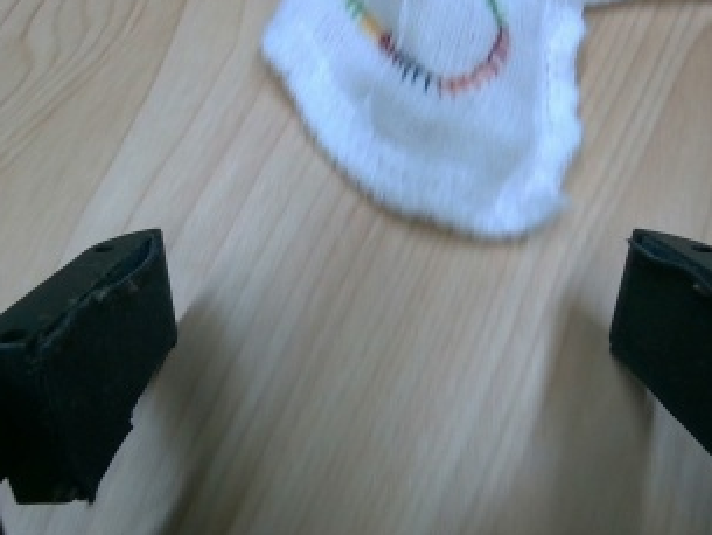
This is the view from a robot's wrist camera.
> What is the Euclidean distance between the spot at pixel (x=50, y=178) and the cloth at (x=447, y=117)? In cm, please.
9.2 cm.
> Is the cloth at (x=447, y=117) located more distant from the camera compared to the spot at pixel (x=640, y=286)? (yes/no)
Yes.
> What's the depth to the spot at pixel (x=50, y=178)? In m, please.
0.114 m.
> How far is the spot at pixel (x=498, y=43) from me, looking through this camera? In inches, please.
5.0 in.
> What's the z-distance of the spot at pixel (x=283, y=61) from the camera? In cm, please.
12.7 cm.
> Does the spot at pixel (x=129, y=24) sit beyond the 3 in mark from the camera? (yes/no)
Yes.
